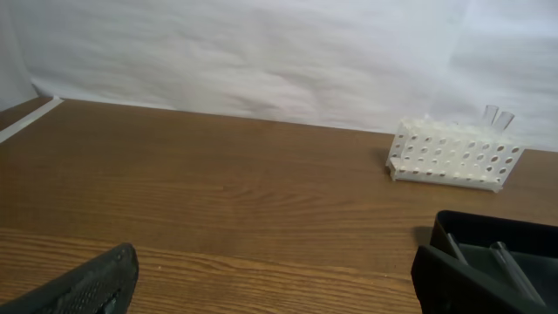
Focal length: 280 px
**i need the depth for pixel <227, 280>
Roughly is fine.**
28cm or so.

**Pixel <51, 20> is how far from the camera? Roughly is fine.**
I'd estimate 56cm.

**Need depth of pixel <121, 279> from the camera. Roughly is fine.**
I'd say 9cm.

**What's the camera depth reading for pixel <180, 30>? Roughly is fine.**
55cm, roughly.

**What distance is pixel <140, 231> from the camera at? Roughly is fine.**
32cm.

